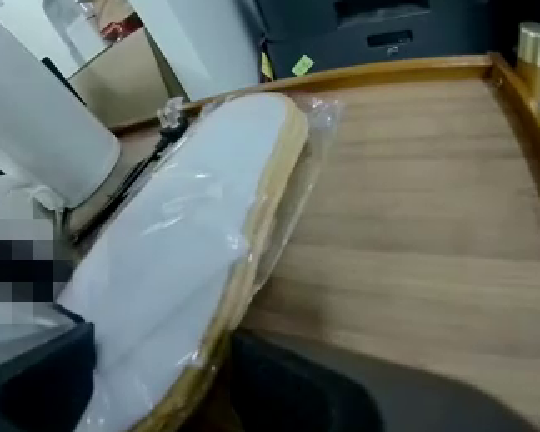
From the camera, how far is the spot at pixel (x=309, y=137)? No need to be exact.
=> 174 mm.
How much distance lies between the spot at pixel (x=394, y=205) and the spot at pixel (x=299, y=216), point to point? No need to be exact.
=> 51 mm.
What's the camera's distance to the spot at pixel (x=159, y=224)? No need to be exact.
=> 112 mm.
Which one is deeper in the image, the spot at pixel (x=309, y=15) or the spot at pixel (x=15, y=140)?
=> The spot at pixel (x=309, y=15).
What distance separates the spot at pixel (x=299, y=216) from the camera? No need to be exact.
=> 154 mm.
Range to the spot at pixel (x=320, y=25)? No need to be exact.
=> 534 mm.
